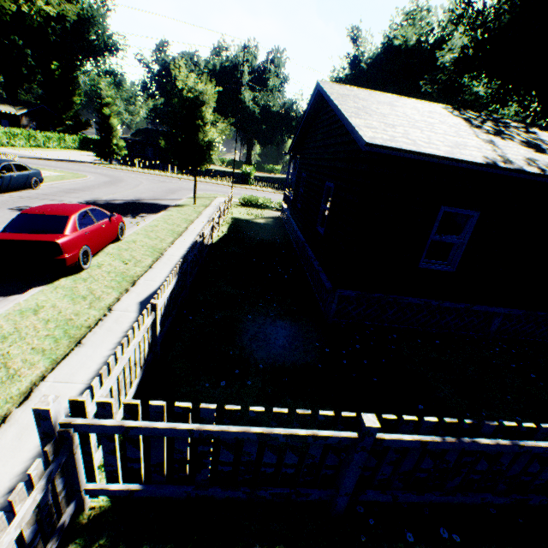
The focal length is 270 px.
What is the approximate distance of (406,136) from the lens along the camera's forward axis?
5500 mm

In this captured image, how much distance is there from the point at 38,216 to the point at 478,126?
12812 millimetres

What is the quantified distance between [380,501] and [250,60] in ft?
227

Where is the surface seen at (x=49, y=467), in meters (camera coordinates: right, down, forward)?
(-2.07, 1.78, 2.53)

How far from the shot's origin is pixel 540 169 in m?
5.29

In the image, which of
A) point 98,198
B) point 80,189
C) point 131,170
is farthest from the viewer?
point 131,170

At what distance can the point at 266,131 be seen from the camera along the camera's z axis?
50.2 metres

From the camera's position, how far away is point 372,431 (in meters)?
2.84

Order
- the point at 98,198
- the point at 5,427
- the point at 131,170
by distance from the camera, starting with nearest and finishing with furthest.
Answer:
the point at 5,427 → the point at 98,198 → the point at 131,170

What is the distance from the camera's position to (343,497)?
10.7ft

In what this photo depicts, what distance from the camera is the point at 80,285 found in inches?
288

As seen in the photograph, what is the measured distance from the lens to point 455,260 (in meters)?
7.21

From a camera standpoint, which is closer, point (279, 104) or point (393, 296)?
point (393, 296)

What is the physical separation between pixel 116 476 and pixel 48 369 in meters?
2.74

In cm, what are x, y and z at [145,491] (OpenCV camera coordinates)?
(-145, 245, 309)

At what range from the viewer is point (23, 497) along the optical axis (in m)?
2.20

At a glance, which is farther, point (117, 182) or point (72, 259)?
point (117, 182)

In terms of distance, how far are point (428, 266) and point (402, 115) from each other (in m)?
4.10

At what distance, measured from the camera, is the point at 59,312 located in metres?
6.15

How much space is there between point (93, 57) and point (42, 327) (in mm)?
73089

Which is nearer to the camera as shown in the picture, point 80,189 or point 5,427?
point 5,427

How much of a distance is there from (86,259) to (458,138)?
10.3m

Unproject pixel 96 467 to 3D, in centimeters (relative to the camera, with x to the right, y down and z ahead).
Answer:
(-193, 211, 298)
